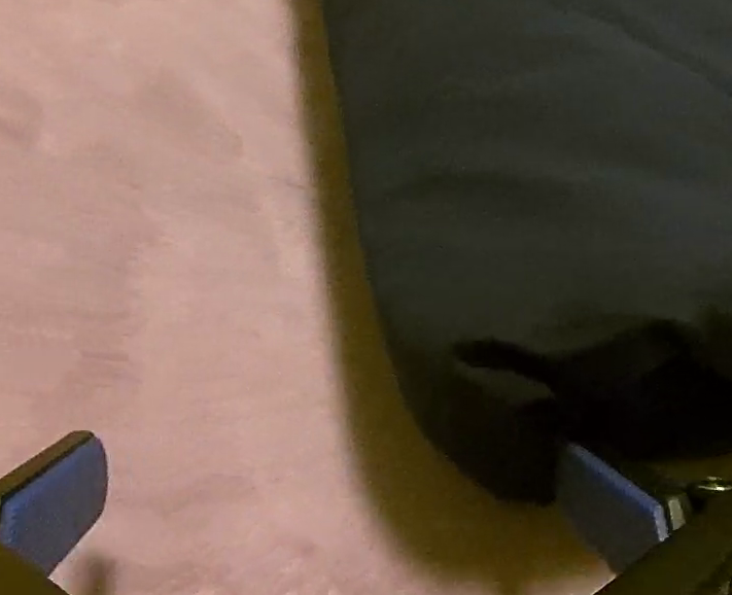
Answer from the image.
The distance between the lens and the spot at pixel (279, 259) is 23.7 centimeters.
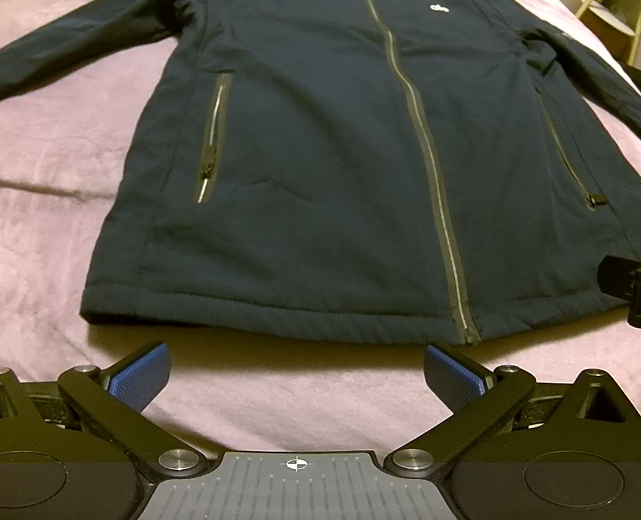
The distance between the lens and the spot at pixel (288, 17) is 41.3 centimeters.
